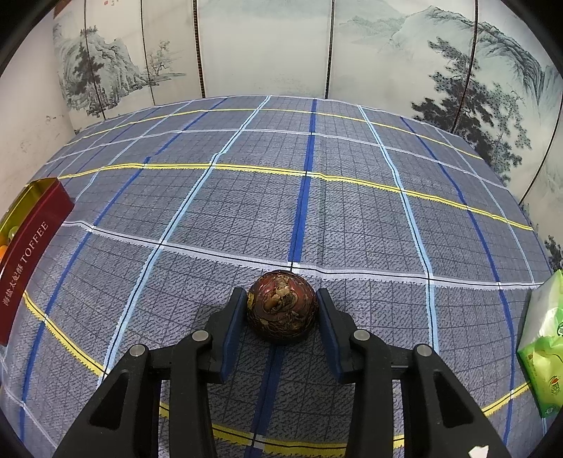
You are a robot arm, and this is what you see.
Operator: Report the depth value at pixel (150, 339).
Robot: 4.2 in, roughly.
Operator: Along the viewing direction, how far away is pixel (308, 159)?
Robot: Depth: 9.1 in.
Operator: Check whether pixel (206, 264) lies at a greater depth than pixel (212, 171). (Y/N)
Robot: N
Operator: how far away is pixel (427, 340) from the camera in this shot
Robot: Close to 4.1 in.
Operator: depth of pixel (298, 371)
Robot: Estimated at 3.9 in.
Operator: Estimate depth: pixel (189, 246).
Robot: Somewhere near 6.0 in.
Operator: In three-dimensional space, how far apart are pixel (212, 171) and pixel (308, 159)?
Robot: It comes to 4.2 in.
